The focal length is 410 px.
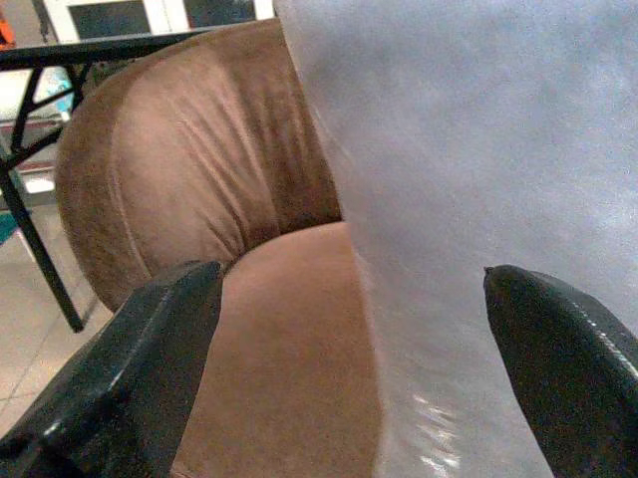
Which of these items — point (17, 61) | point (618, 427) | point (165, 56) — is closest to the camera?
point (618, 427)

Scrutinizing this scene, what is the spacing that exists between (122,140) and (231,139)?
17.8cm

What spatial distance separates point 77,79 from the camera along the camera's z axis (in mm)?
1187

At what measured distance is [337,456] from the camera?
0.357m

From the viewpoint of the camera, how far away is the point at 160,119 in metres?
0.554

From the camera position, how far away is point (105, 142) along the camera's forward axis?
49.4 centimetres

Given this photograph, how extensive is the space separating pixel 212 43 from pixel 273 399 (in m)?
0.577

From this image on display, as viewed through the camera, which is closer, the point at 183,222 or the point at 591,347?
the point at 591,347

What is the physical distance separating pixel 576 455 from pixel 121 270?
51.3cm

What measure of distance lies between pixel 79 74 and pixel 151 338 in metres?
1.426

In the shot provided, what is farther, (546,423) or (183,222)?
(183,222)

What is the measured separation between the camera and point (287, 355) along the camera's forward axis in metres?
0.439

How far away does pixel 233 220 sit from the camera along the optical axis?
2.133ft

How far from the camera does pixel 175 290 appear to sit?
7.6cm

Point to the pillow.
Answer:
(478, 199)

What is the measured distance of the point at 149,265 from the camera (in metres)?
0.504

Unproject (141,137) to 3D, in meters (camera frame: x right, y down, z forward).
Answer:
(-0.239, -0.134, 0.522)

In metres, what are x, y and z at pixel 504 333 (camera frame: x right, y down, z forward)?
(0.042, 0.022, 0.094)
